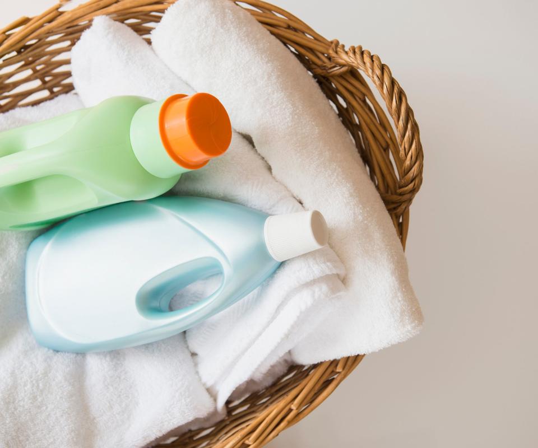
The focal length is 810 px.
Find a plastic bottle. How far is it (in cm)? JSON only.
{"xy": [151, 268], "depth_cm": 71.8}
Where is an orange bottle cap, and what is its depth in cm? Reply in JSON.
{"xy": [194, 129], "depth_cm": 64.6}
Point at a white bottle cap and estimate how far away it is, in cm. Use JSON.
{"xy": [295, 234], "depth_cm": 66.5}
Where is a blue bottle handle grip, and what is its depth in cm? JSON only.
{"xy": [175, 283], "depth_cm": 74.0}
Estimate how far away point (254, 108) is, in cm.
74.5
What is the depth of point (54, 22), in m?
0.815
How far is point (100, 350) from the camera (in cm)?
78.1
